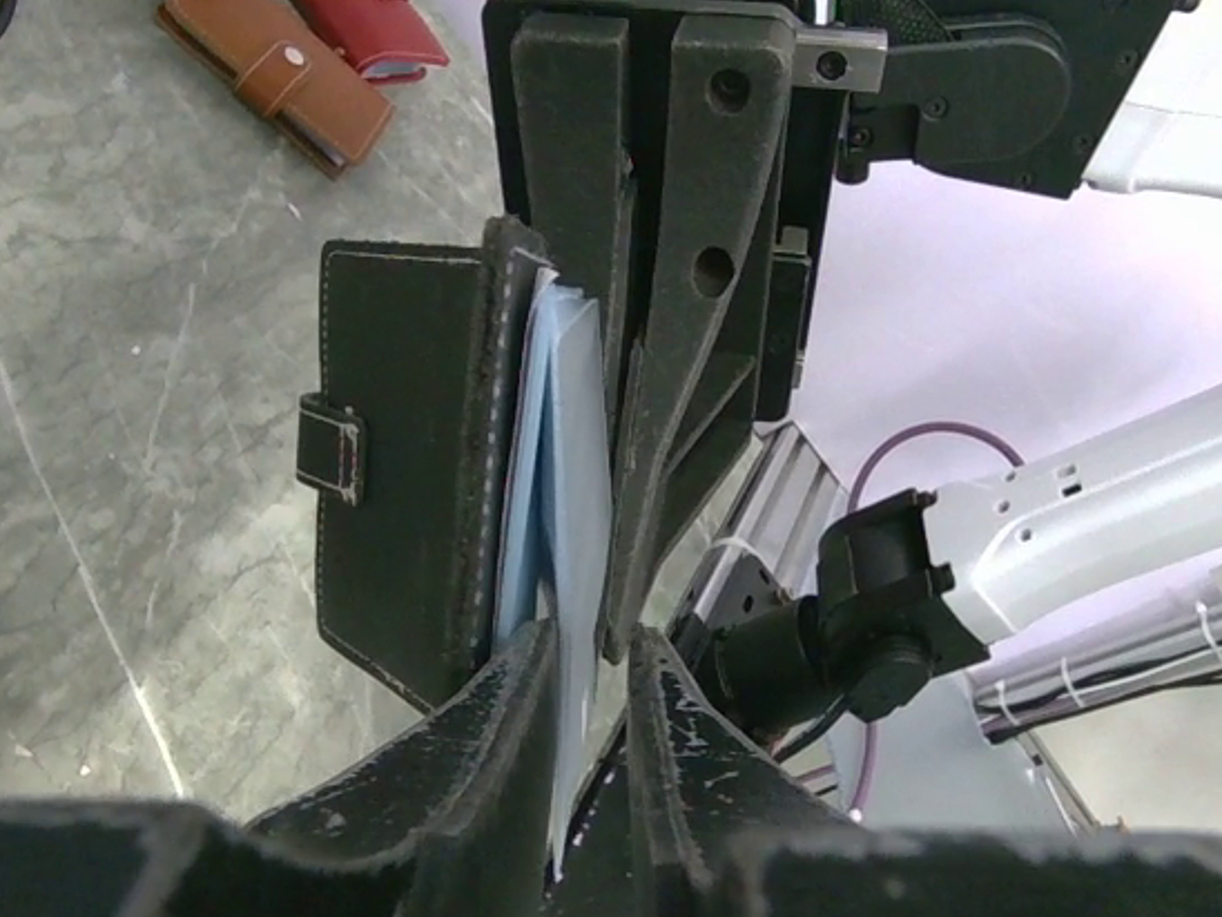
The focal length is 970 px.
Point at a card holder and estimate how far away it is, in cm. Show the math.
Location: (409, 416)
Edges: (376, 675), (435, 246)
Apparent span = sqrt((435 - 376)^2 + (675 - 246)^2) = 433 px
Real span: about 6.4 cm
Depth = focal length * real span / apparent span = 970 * 6.4 / 433 = 14.3 cm
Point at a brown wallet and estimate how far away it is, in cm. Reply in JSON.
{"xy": [237, 30], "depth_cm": 44.5}
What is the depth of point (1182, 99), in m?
0.255
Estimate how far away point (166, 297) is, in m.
0.373
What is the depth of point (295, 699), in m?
0.341
